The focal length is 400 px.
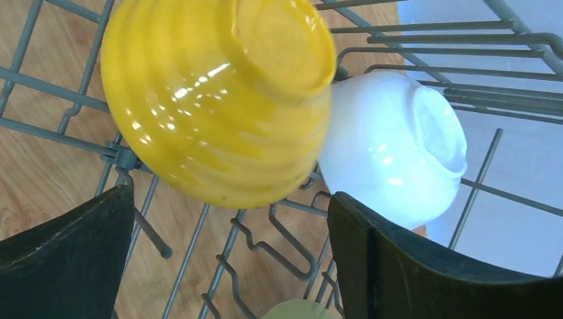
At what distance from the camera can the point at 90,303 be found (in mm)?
107

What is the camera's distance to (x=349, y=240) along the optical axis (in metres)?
0.120

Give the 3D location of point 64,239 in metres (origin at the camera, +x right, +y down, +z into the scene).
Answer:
(-0.053, 0.019, 0.091)

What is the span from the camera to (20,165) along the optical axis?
214 mm

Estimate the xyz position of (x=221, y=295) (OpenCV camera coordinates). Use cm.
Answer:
(-4.7, 10.6, 30.7)

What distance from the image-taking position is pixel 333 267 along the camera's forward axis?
38.0 centimetres

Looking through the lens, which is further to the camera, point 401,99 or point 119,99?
point 401,99

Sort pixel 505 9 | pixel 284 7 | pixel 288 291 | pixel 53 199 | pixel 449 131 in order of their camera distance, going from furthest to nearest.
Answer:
pixel 288 291 → pixel 449 131 → pixel 53 199 → pixel 505 9 → pixel 284 7

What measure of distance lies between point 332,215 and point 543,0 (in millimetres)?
257

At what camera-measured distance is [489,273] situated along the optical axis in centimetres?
7.5

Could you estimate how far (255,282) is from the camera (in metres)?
0.336

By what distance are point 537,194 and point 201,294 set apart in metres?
0.303

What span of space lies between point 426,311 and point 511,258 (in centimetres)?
41.8

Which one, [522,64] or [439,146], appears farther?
[522,64]

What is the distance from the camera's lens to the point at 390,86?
23.3 centimetres

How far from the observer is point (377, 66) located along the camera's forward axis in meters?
0.357

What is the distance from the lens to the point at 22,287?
73 millimetres

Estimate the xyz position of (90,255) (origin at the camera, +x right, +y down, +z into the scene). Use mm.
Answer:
(-53, 27, 106)

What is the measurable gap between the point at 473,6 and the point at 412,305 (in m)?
0.318

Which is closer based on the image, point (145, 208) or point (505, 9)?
point (505, 9)

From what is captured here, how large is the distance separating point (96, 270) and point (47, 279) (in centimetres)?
2.9

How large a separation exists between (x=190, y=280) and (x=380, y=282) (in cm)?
23.1

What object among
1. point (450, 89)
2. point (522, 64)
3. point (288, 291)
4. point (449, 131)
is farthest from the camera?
point (288, 291)
